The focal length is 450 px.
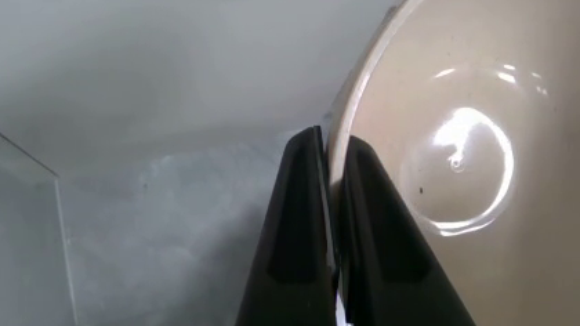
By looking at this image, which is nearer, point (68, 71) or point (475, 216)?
point (475, 216)

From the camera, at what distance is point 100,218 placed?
28.44 inches

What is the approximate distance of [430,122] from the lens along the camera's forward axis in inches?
6.07

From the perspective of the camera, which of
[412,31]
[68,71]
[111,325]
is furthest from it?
[111,325]

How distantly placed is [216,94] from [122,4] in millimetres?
216

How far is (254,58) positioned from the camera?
471mm

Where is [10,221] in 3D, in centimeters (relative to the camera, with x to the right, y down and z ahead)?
(-32.8, 6.9, 52.5)

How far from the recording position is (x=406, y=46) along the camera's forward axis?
132 mm

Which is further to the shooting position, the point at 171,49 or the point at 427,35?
the point at 171,49

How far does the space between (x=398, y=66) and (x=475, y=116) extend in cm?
4.1

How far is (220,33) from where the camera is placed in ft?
1.32

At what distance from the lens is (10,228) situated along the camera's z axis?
521mm

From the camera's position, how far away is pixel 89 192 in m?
0.73

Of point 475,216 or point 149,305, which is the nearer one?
point 475,216

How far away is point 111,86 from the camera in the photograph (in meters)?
0.44

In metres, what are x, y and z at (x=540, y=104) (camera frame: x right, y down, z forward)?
(0.087, -0.020, 0.155)

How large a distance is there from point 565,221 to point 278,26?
0.32 m

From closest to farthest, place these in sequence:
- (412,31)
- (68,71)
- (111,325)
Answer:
(412,31), (68,71), (111,325)

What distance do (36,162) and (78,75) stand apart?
22.7 centimetres

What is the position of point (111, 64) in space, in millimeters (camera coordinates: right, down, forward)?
(-159, -88, 401)

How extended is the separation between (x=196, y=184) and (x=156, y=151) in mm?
97

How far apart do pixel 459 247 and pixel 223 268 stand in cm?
63.2

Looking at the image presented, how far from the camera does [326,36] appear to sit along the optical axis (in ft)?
1.52
